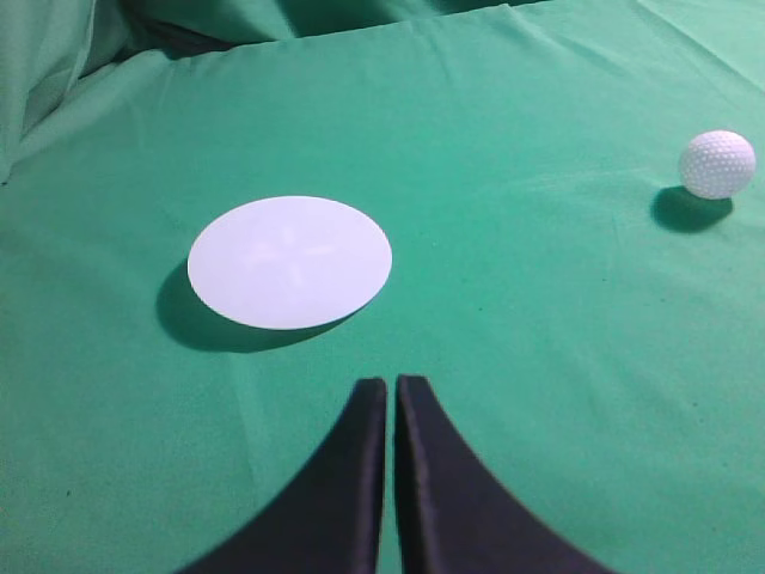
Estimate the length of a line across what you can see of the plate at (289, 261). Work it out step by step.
Actual size ≈ 11.7 cm
Edge pixels: (188, 263), (391, 263)
Apparent size = 391 - 188 = 203 px
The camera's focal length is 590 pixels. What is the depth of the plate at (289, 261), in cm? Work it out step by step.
Distance = focal length · actual size / apparent size = 590 · 11.7 / 203 = 34.0 cm
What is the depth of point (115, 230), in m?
0.398
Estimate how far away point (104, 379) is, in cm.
29.7
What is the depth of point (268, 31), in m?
0.656
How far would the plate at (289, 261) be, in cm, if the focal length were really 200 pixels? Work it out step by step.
Distance = focal length · actual size / apparent size = 200 · 11.7 / 203 = 11.5 cm
